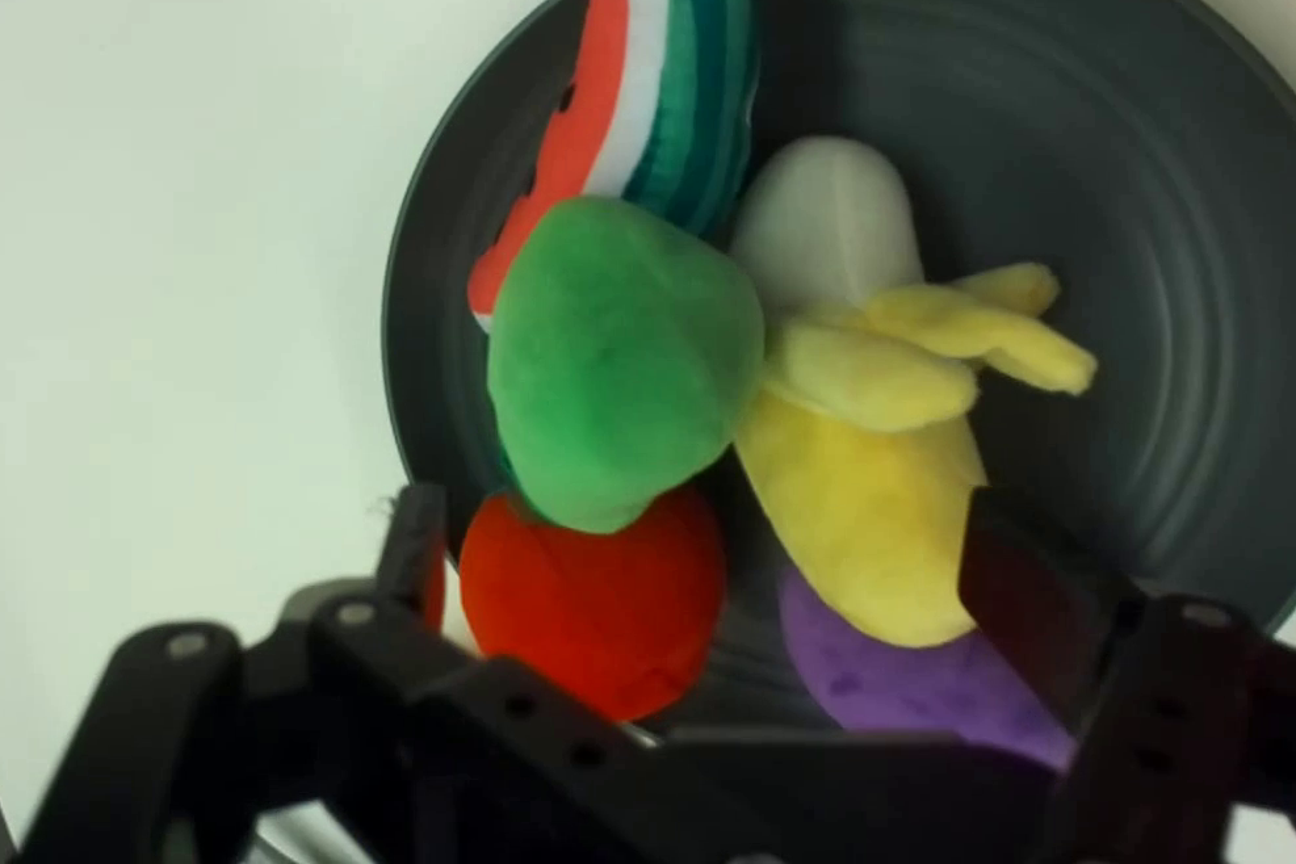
What's the minimum gripper opening that fits around the pear in millimeters? Answer: 57 mm
Need to know the nearer one: the pear or the purple toy at (918, 680). Answer: the pear
Next: the banana or the red toy at (594, 602), which is closer to the camera? Answer: the banana
